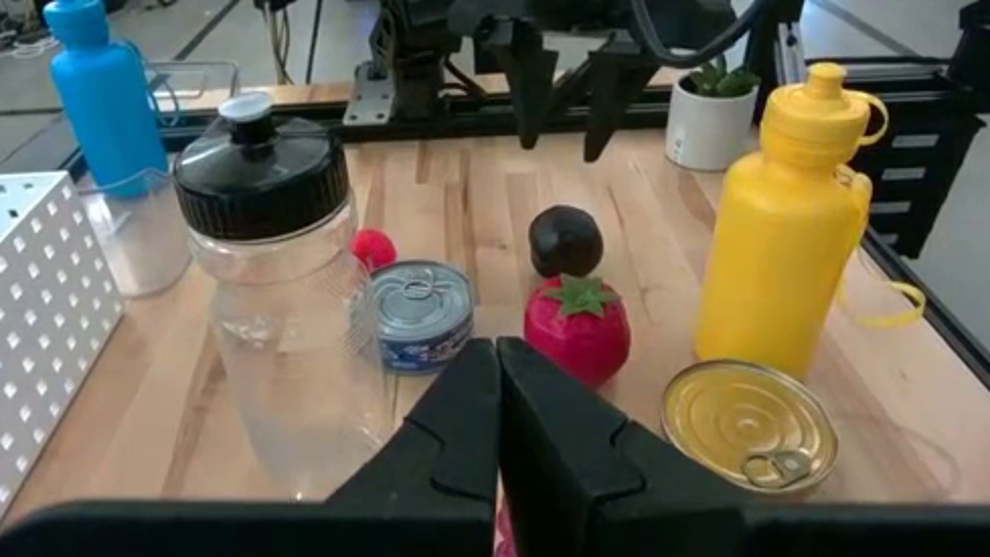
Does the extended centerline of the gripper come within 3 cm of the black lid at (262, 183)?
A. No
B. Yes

A.

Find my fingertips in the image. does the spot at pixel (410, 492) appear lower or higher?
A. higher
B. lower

B.

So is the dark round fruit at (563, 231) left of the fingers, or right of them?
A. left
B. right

B.

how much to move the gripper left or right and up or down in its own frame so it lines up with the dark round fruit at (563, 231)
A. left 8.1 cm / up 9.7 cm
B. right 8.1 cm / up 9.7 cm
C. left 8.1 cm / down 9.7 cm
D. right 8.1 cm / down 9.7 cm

D.

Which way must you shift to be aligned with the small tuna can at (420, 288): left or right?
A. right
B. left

B.

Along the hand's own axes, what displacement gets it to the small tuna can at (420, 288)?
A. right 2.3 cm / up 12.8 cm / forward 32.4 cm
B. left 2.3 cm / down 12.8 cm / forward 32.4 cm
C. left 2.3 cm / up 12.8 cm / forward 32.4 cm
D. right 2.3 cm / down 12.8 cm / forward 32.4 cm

B.

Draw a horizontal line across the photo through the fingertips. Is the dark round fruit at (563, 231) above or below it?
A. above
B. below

A.

